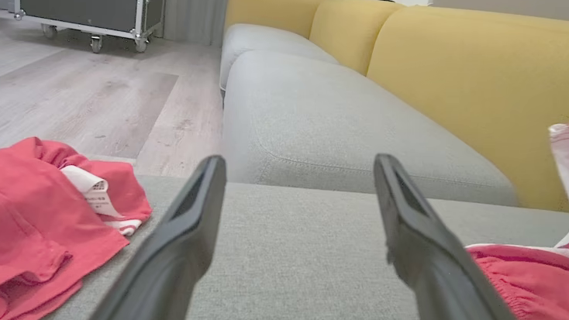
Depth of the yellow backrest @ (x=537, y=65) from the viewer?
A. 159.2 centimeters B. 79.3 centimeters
B. 79.3 centimeters
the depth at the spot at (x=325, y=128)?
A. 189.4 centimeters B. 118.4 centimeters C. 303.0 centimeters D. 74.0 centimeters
D. 74.0 centimeters
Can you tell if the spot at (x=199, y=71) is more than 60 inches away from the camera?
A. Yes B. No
A. Yes
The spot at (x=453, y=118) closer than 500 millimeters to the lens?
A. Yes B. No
B. No
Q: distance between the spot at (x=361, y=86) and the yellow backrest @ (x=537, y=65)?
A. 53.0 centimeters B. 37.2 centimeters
A. 53.0 centimeters
